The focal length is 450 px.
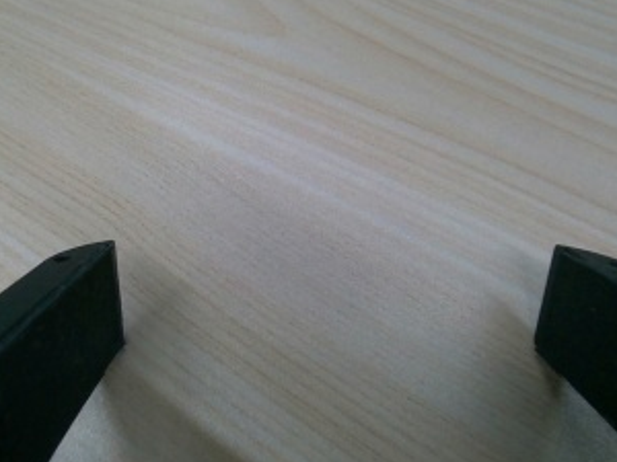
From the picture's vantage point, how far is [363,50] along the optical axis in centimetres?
14.1

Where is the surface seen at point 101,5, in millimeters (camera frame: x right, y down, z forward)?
(-69, -76, 145)

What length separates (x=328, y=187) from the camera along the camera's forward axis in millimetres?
117

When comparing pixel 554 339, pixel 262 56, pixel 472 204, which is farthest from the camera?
pixel 262 56

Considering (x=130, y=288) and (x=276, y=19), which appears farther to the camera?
(x=276, y=19)

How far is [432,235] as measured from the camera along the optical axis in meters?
0.112

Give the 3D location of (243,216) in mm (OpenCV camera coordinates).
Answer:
(-16, -4, 112)

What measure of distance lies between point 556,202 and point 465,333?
45mm

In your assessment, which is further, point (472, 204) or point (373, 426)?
point (472, 204)

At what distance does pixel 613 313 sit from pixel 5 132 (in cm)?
14.5

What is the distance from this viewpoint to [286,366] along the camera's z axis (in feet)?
0.315

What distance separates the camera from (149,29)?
140 millimetres

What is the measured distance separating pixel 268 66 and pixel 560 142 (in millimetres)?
87

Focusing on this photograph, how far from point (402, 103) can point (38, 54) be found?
113 mm

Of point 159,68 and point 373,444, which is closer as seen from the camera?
point 373,444

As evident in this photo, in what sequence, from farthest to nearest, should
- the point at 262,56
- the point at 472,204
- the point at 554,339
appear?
1. the point at 262,56
2. the point at 472,204
3. the point at 554,339

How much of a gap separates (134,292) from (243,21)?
95 mm

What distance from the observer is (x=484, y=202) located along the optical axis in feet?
0.385

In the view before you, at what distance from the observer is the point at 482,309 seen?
4.11 inches

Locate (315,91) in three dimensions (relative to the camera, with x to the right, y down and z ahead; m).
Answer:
(0.002, -0.041, 0.132)

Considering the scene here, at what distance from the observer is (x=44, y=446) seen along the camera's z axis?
0.062 m

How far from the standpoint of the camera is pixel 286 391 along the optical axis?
0.307ft

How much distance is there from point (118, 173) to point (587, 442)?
12.3 cm
